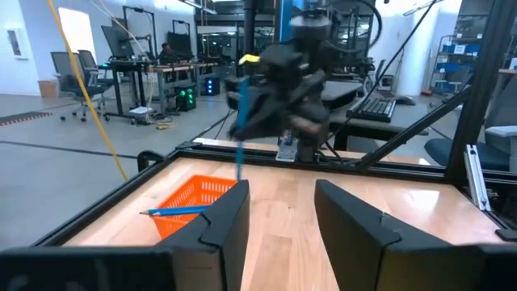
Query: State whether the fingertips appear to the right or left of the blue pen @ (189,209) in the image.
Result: right
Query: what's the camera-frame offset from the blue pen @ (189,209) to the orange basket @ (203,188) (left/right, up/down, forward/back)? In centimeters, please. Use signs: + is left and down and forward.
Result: (-0.6, -2.2, +8.4)
